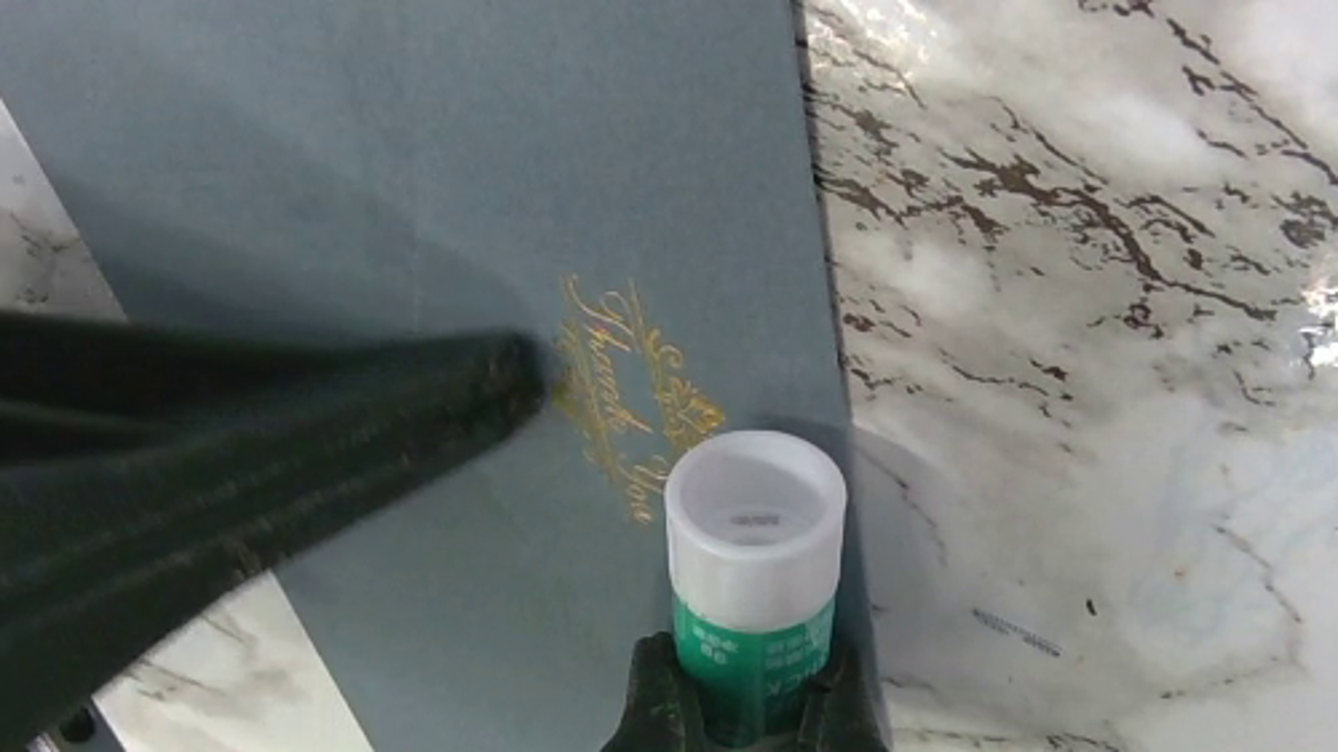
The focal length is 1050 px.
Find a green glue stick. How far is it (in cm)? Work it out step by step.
Position in the image: (758, 499)
Edges: (675, 635), (830, 635)
Apparent span = 830 - 675 = 155 px
Real span ≈ 1.8 cm
Distance from the camera = focal length × real span / apparent span = 1050 × 1.8 / 155 = 12.2 cm
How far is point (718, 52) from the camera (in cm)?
10.1
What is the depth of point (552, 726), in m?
0.183
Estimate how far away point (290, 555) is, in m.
0.117
